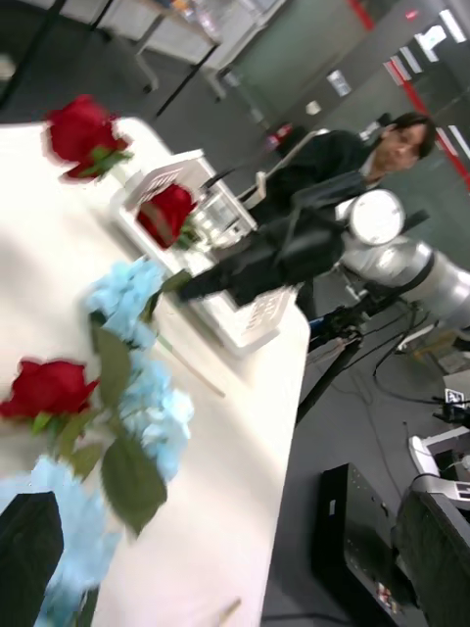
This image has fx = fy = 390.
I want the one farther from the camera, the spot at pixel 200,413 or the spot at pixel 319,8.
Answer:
spot at pixel 319,8
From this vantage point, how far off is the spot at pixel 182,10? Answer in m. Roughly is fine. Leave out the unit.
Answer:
2.2
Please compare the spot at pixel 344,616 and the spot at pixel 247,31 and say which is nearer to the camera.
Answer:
spot at pixel 344,616
